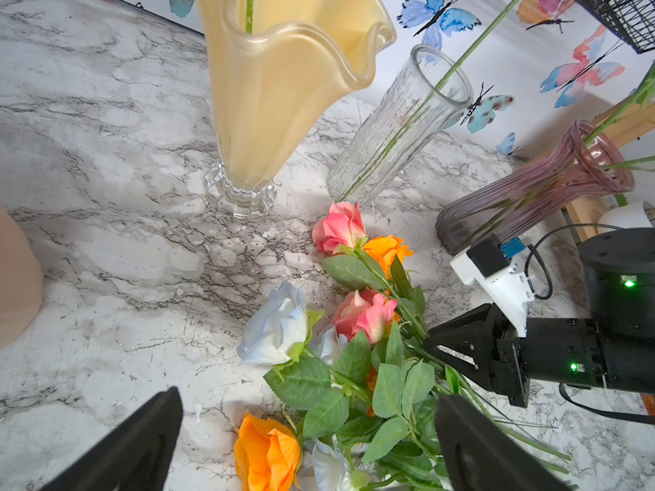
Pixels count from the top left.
the spot at column 254, row 280 camera distance (cm):
31.4
Euclidean distance the spot at column 592, row 87 to the spot at column 609, row 365 (cm):
63.8
camera range to the spot at column 41, row 463 (cm):
19.5
the spot at column 535, row 94 range from camera (cm):
60.9
measured depth of the spot at column 96, row 331 (cm):
23.5
camera-to-spot at column 615, row 57 distance (cm):
56.6
